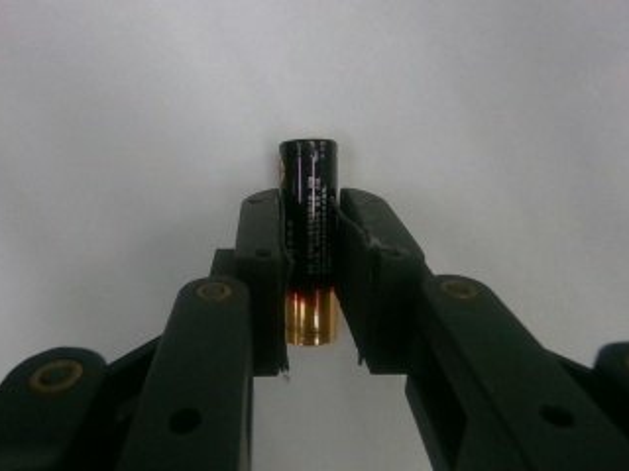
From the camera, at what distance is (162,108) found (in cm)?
10.9

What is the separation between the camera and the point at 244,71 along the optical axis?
4.29 inches

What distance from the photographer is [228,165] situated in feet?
0.364

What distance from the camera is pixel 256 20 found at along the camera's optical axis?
0.354 feet

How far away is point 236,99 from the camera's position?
109 millimetres

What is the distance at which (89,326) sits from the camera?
113mm

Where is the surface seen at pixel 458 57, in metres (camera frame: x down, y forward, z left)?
(-0.045, 0.111, -0.036)

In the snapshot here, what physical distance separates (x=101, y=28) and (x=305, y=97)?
0.056 metres

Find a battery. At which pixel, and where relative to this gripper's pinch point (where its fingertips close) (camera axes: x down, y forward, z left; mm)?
[309,236], offset (-6, -18, 0)

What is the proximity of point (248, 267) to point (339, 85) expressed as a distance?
0.059 metres

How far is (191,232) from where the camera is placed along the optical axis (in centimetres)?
11.2

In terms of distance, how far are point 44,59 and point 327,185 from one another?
8.3cm

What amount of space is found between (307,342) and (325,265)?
0.70 inches

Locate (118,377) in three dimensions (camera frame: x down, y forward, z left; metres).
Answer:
(0.022, 0.063, 0.030)

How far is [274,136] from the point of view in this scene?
111 millimetres
